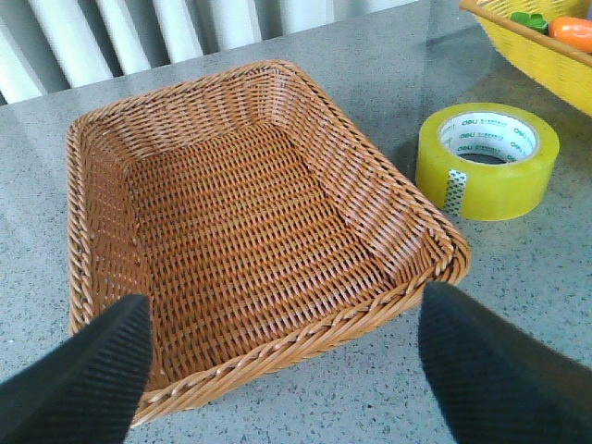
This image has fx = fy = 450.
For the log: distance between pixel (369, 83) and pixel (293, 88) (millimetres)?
Close to 141 millimetres.
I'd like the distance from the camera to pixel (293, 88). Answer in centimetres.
Pixel (293, 88) sits about 47.3 centimetres away.
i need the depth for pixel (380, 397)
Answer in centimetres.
About 28.6 centimetres.
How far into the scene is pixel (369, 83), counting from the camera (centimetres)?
Around 57.2 centimetres.
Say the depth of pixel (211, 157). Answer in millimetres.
The depth is 470 millimetres.
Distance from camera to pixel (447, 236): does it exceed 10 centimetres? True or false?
True.
